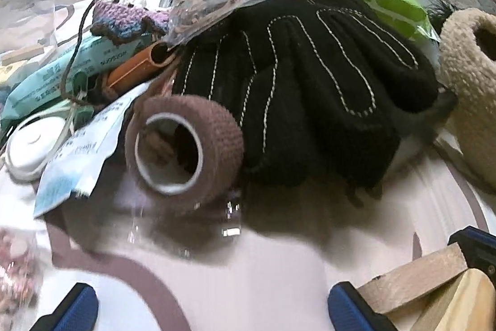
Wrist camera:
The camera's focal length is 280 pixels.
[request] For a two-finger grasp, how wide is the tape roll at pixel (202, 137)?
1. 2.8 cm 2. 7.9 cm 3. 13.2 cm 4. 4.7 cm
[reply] 4. 4.7 cm
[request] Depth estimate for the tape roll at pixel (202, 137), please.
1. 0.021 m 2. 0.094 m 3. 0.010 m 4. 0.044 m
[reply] 2. 0.094 m
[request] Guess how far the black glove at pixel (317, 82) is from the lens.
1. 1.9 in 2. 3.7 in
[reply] 2. 3.7 in
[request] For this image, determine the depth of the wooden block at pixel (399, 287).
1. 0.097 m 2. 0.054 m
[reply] 1. 0.097 m
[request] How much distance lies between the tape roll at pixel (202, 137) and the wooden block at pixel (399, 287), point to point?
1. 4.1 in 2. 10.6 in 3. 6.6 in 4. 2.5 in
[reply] 1. 4.1 in
